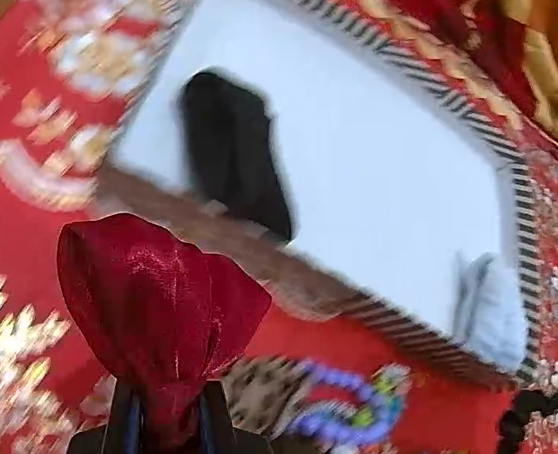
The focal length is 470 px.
Q1. Let me know the depth of pixel column 190, row 330.
A1. Around 11.1 centimetres.

Q2. What's the depth to pixel column 501, row 210?
A2. Around 41.4 centimetres.

Q3. Pixel column 402, row 297 is it farther from camera than pixel column 165, row 400? Answer yes or no.
A3. Yes.

Q4. Distance of pixel column 445, row 23 from camera < 20 centimetres? Answer yes or no.
A4. No.

Q5. Pixel column 8, row 409 — depth?
A5. Around 16.5 centimetres.

Q6. how far is it pixel column 402, row 297 to pixel column 206, row 426
A6. Around 23.2 centimetres.

Q7. What distance is there between pixel column 445, row 23 and pixel column 190, row 330?
A7. Around 51.9 centimetres.

Q8. Estimate the distance from the camera to pixel column 206, row 426.
A8. Around 9.4 centimetres.

